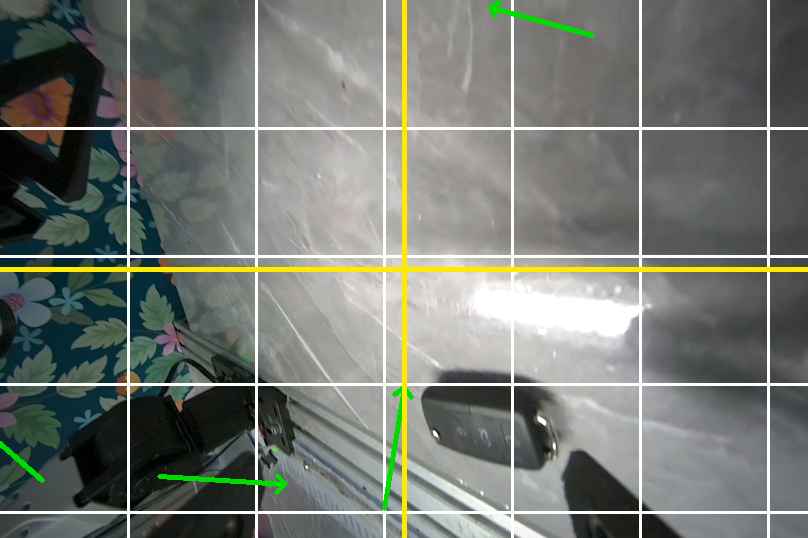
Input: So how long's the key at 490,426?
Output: My estimate is 2.7 in.
